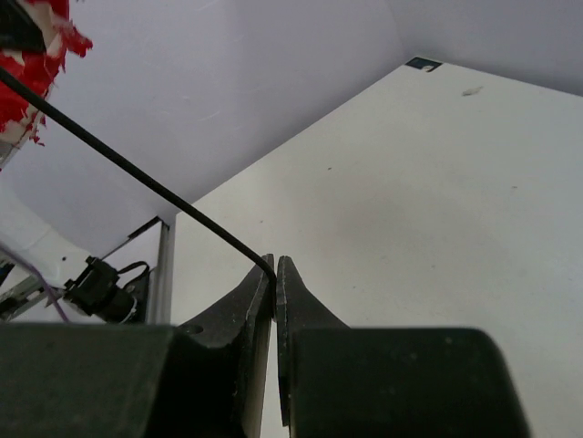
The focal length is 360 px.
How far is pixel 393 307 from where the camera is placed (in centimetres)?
40.6

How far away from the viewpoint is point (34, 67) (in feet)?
0.580

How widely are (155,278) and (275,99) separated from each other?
48.7cm

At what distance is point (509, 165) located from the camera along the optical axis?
0.461 metres

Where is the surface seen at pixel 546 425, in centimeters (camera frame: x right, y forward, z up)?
(19.4, 26.9, -15.3)

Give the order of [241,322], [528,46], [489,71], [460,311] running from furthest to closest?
1. [489,71]
2. [528,46]
3. [460,311]
4. [241,322]

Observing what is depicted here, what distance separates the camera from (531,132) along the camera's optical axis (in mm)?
480

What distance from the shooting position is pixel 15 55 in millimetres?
174

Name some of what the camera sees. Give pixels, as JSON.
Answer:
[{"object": "thin black cable", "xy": [140, 175]}]

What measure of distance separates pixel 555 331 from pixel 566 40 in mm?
400

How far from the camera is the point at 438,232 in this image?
0.446m

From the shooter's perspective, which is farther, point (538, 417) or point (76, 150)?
point (76, 150)

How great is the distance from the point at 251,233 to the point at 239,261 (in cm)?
6.5

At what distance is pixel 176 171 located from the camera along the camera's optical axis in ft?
2.876

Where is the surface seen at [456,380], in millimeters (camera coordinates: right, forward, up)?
(16, 33, -15)

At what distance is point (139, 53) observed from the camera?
2.390 ft

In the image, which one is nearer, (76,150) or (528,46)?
(528,46)

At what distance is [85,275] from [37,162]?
0.375 metres
